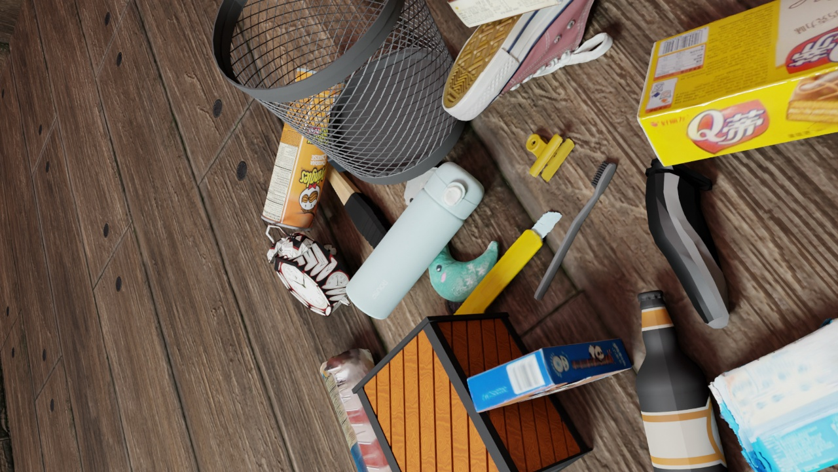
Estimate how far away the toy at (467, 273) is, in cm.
73.0
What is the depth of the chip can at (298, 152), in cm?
85.5
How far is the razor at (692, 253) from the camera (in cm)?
54.0
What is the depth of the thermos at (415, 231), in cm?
72.5
